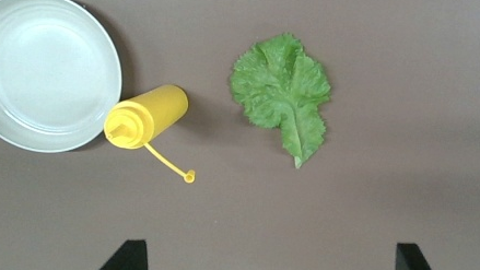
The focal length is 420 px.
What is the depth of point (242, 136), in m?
0.556
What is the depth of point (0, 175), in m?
0.564
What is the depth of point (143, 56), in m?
0.537
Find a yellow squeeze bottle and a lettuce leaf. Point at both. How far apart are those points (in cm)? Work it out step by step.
Yellow squeeze bottle: pixel (143, 116), depth ≈ 40.6 cm
Lettuce leaf: pixel (280, 85), depth ≈ 52.7 cm
Offset across the image ≈ 12.9 cm
Depth offset = 52.7 − 40.6 = 12.1 cm
Distance = √(offset across the image² + depth offset²) = √(12.9² + 12.1²) = 17.7 cm
